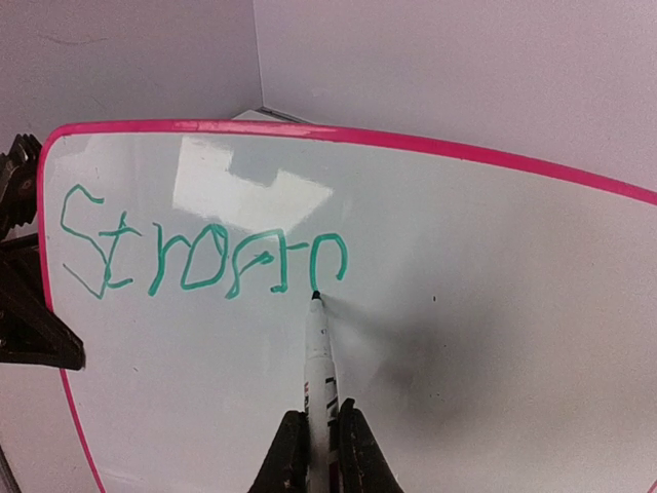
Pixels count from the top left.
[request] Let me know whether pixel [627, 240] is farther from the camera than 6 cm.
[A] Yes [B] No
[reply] A
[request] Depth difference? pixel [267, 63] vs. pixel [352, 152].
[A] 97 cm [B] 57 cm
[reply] B
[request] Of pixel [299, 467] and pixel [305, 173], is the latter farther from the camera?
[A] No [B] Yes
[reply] B
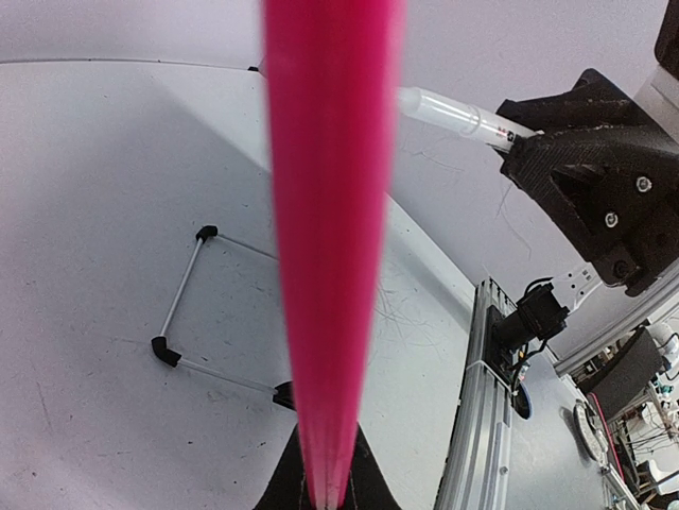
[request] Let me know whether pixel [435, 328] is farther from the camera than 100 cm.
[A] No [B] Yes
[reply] A
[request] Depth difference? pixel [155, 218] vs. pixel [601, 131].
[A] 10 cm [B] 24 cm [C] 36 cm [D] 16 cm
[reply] B
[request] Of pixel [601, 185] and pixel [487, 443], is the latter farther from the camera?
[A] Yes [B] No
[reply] A
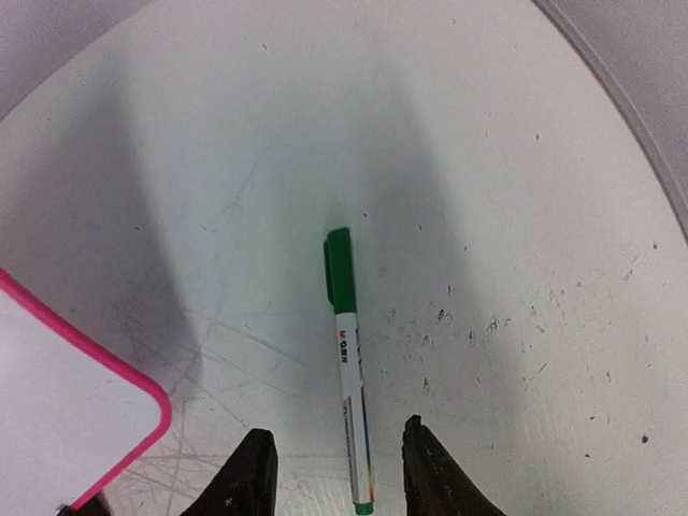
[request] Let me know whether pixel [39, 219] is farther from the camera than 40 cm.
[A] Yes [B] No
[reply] B
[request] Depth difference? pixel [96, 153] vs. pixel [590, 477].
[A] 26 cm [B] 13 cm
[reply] B
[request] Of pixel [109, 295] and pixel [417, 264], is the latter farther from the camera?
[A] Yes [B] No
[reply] B
